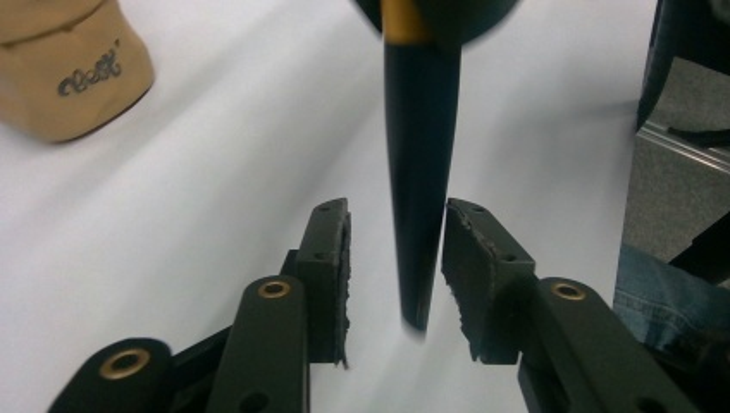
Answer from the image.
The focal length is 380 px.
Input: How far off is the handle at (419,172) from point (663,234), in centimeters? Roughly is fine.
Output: ~100 cm
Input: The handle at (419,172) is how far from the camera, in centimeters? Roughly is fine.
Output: I'd estimate 8 cm.
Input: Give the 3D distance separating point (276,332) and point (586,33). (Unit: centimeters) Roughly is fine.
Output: I get 34 cm.
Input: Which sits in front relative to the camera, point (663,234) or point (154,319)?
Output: point (154,319)
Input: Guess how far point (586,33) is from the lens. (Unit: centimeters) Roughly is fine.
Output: It's roughly 30 cm from the lens.
